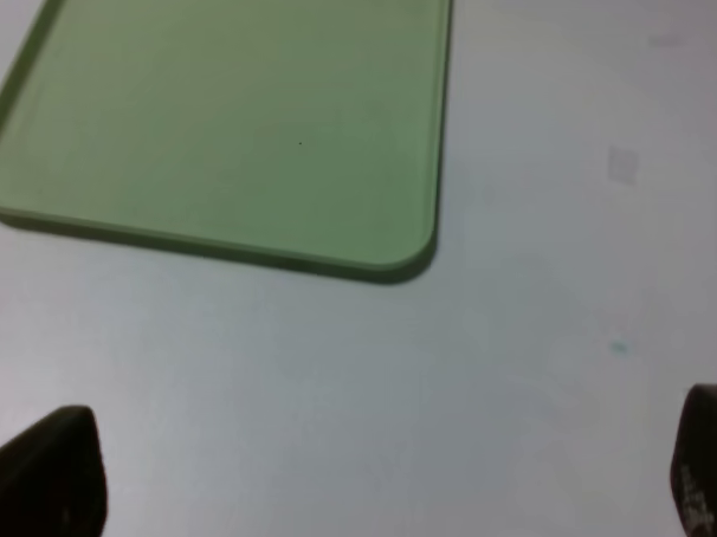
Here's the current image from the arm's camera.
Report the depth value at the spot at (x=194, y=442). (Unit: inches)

13.5 inches

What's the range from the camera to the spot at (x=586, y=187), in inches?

17.8 inches

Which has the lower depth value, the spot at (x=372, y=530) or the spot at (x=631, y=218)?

the spot at (x=372, y=530)

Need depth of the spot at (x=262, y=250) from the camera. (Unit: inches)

15.7 inches

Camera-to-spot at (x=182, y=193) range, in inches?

16.3 inches

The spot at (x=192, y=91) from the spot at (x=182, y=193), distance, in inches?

3.1 inches

